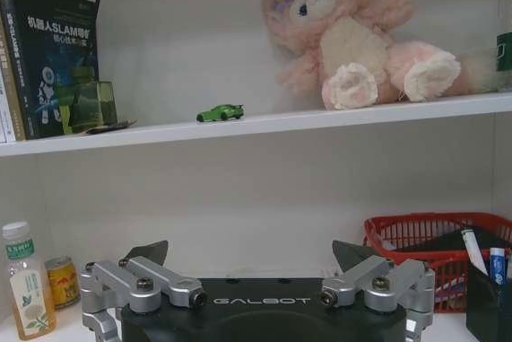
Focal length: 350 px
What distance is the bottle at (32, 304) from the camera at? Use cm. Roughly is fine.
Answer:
The camera is 61cm from the bottle at (32, 304).
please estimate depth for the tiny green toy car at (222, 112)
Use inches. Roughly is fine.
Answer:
It's 21in away.
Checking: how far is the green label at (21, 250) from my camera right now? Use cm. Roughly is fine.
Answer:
Roughly 60cm from the viewpoint.
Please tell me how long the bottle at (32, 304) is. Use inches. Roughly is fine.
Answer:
I'd say 8in.
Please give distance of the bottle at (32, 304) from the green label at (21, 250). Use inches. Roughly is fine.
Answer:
Somewhere around 4in.
